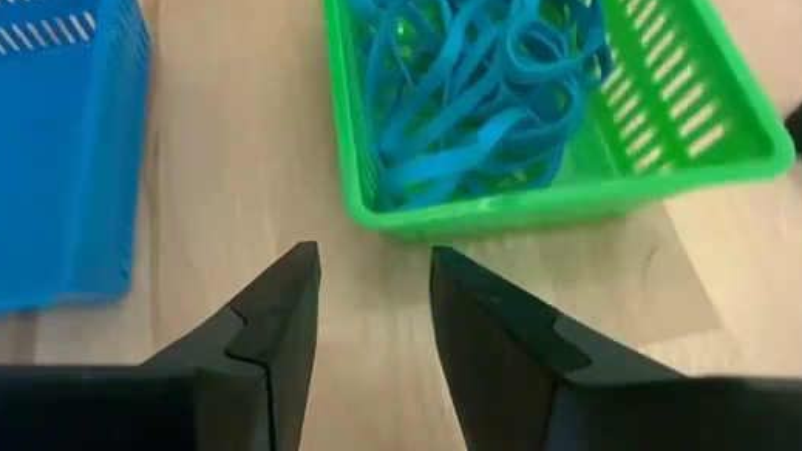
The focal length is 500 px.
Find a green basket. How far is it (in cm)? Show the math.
Pixel: (685, 130)
Edges: (332, 70), (726, 31)
Size in the image = sqrt((726 - 332)^2 + (70 - 31)^2) = 396 px
Physical size ≈ 11.2 cm
Distance = focal length * physical size / size in the image = 500 * 11.2 / 396 = 14.1 cm
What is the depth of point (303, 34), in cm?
23.3
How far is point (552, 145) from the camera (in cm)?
16.7
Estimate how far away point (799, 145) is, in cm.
17.8
